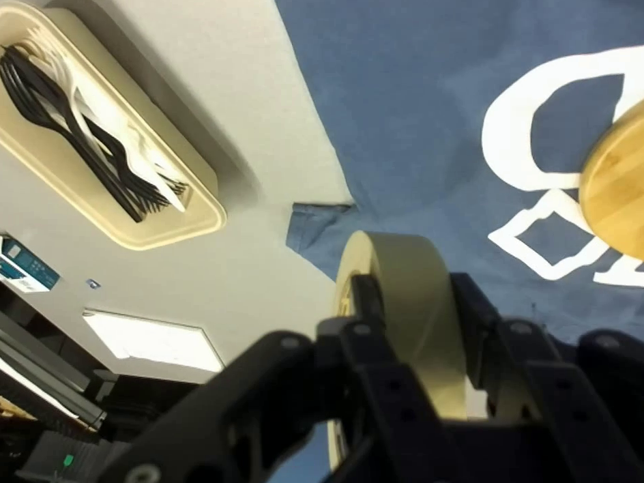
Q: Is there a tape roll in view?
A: yes
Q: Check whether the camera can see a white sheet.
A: yes
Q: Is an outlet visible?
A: no
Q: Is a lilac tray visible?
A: no
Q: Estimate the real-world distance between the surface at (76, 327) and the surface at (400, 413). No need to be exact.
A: 0.86 m
